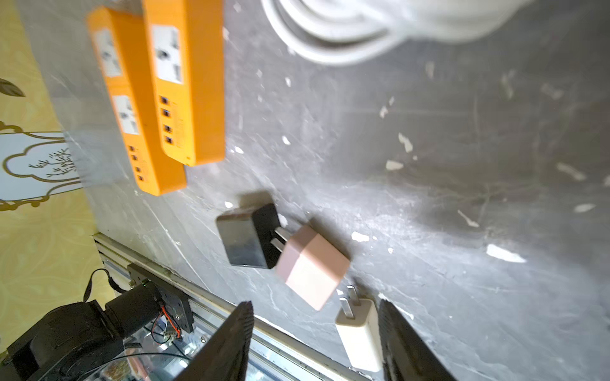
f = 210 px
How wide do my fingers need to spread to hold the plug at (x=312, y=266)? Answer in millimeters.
43 mm

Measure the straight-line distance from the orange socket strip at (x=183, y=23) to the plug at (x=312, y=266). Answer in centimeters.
16.7 cm

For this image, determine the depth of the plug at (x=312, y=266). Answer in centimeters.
14.6 cm

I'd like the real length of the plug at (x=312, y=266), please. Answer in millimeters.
62 mm

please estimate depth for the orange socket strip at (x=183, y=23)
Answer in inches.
5.3 in

